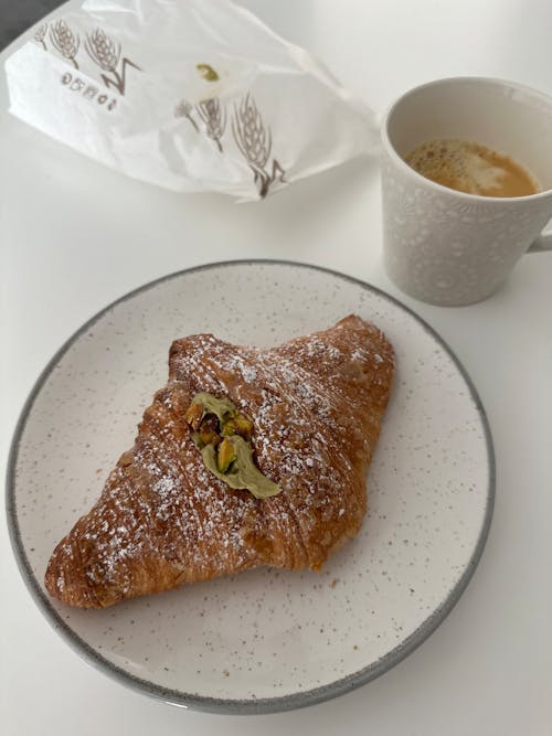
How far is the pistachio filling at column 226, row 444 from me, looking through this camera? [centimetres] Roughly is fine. ~40 cm
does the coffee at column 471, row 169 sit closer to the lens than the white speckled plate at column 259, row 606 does no
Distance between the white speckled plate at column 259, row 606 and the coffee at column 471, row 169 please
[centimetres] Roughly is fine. ~24 cm
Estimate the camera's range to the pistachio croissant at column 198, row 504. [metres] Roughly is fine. ~0.39 m
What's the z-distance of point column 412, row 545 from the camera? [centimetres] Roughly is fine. ~41 cm
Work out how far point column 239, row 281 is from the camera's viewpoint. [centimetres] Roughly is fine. ~48 cm
